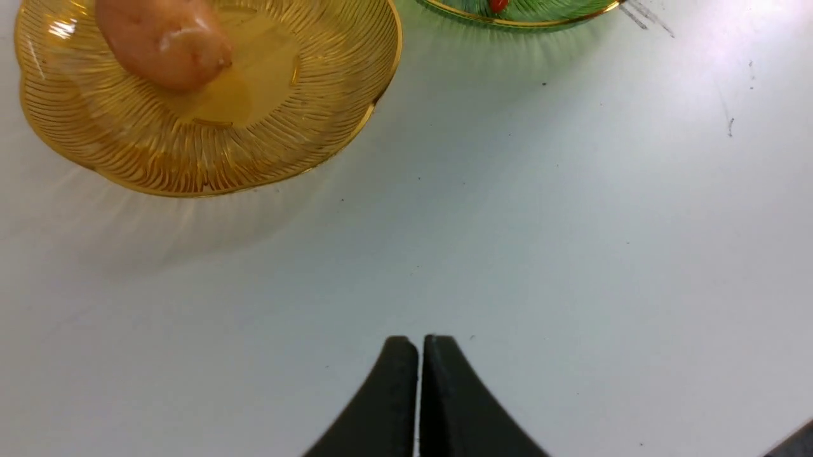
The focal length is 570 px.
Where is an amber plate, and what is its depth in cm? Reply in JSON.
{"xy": [190, 171], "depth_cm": 37.2}
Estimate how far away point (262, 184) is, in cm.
34.0
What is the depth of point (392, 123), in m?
0.407
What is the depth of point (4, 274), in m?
0.352
